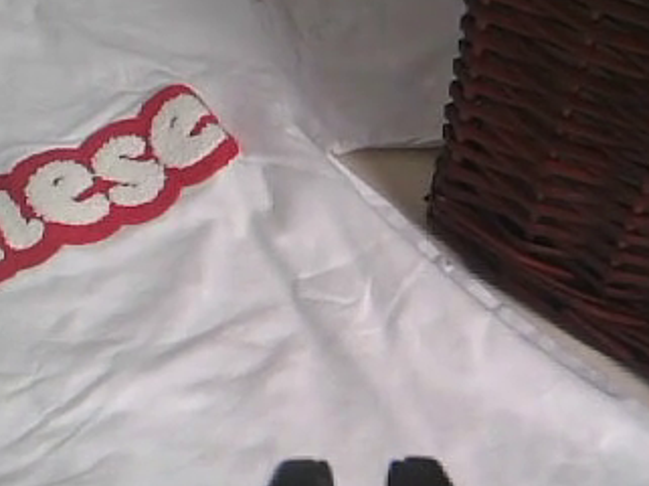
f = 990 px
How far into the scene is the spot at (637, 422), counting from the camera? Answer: 46.7 centimeters
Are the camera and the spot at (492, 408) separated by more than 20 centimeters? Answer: Yes
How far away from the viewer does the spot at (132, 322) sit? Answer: 48.3 centimeters
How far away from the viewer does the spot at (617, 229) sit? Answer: 42.9 centimeters
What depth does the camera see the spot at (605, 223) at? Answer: 43.2 centimeters
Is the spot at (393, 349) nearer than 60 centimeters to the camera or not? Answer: Yes
